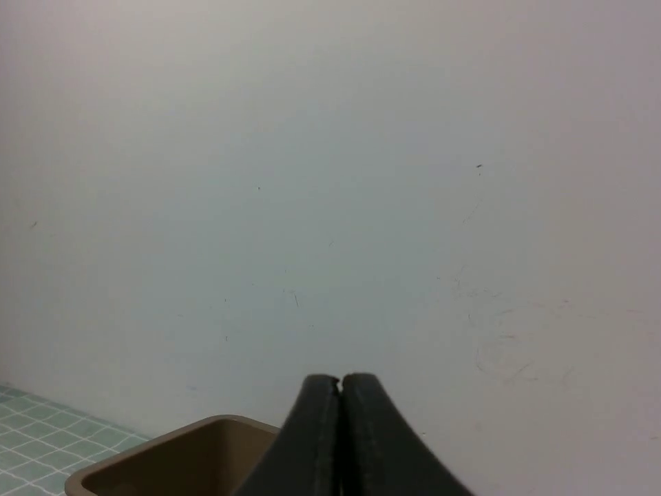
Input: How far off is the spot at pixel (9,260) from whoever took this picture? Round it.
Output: About 100 cm.
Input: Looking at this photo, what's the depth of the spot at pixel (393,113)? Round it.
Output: About 64 cm from the camera.
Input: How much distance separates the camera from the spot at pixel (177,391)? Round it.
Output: Maybe 84 cm.
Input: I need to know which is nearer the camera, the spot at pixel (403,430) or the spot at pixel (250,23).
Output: The closer one is the spot at pixel (403,430).
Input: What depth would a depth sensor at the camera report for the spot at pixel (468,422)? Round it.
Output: Its depth is about 63 cm.
